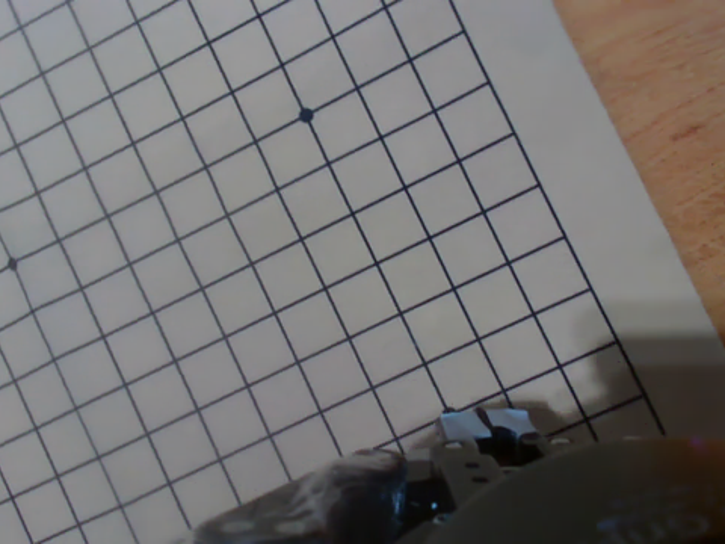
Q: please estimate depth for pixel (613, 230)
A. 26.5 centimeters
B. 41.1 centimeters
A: A.
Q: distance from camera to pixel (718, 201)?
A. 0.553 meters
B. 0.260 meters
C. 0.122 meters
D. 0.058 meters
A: B.
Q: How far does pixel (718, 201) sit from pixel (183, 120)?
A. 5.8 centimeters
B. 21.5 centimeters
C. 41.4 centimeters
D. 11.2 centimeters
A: B.
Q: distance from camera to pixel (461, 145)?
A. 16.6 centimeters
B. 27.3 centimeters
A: B.
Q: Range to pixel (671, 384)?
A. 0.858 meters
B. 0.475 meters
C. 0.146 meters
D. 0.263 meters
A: D.
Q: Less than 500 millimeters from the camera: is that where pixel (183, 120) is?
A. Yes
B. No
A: A.
